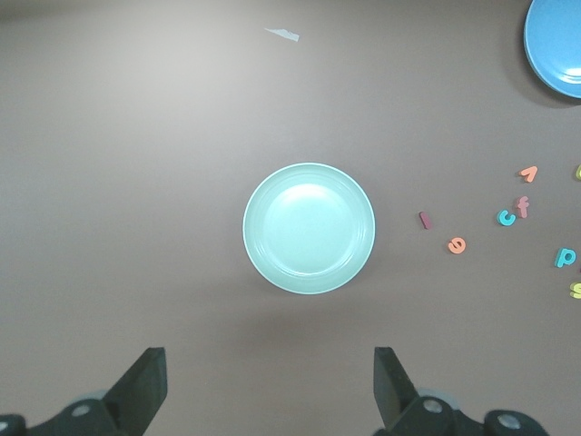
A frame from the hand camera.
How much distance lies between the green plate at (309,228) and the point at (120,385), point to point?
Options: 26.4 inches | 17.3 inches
17.3 inches
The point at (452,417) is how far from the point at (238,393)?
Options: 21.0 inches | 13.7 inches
21.0 inches
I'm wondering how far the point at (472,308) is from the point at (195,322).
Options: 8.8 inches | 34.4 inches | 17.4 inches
17.4 inches
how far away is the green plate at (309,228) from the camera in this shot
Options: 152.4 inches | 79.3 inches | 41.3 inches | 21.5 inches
21.5 inches
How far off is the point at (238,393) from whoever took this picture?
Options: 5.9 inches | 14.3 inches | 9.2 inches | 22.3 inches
22.3 inches
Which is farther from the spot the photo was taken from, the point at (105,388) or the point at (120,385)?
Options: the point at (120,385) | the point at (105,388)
the point at (105,388)
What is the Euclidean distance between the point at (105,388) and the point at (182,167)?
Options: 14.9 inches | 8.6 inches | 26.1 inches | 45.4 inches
14.9 inches
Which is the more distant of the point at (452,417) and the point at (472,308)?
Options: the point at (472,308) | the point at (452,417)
the point at (472,308)
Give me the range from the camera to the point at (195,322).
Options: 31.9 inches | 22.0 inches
22.0 inches
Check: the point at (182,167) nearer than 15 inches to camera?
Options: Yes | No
No
